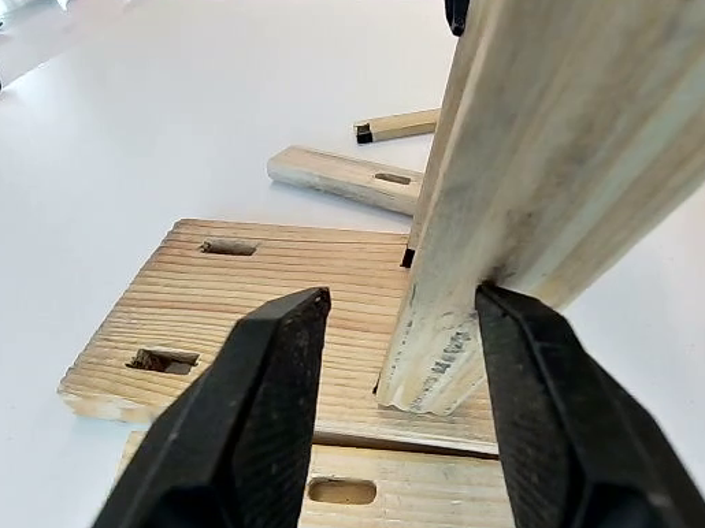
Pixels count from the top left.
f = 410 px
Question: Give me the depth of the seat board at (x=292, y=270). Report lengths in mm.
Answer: 256 millimeters

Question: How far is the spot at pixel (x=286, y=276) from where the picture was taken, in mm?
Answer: 252 millimeters

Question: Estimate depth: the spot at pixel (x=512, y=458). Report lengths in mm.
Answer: 70 millimeters

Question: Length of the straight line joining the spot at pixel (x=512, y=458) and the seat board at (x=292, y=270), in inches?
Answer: 7.8 inches

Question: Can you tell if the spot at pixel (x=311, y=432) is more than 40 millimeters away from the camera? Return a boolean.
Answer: true

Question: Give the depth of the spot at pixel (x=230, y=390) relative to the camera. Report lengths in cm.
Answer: 6.3 centimeters

